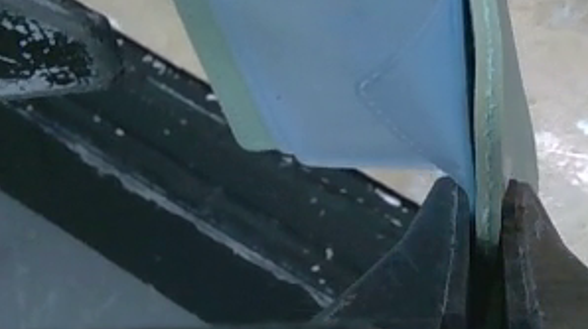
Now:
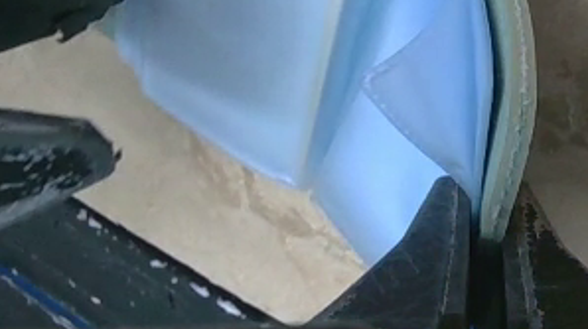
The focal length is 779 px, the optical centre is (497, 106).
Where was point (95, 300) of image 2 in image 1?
[120, 131]
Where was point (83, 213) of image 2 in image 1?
[148, 57]
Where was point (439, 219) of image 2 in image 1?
on the gripper
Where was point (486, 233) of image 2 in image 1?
on the gripper
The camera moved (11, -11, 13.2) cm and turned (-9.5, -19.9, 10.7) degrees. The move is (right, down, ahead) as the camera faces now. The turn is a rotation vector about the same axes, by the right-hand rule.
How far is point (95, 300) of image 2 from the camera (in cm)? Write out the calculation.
Match in image 1: (120, 131)
Lens distortion: small
With the camera's turn undone = (120, 131) rotated by (9.5, 19.9, -10.7) degrees = (413, 44)
Disparity in x = 413 - 95 = 318 px
Pixels from centre = 413 - 497 = -84 px
Depth = (focal length * move right - pixels from centre * move ahead) / disparity = (779 * 11 - (-84) * 13.2) / 318 = (8569 - (-1108.8)) / 318 = 9677.8 / 318 = 30.4 cm
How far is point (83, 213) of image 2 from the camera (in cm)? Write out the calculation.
Match in image 1: (148, 57)
Lens distortion: small
With the camera's turn undone = (148, 57) rotated by (9.5, 19.9, -10.7) degrees = (421, -28)
Disparity in x = 421 - 83 = 338 px
Pixels from centre = 421 - 497 = -76 px
Depth = (focal length * move right - pixels from centre * move ahead) / disparity = (779 * 11 - (-76) * 13.2) / 338 = (8569 - (-1003.2)) / 338 = 9572.2 / 338 = 28.3 cm
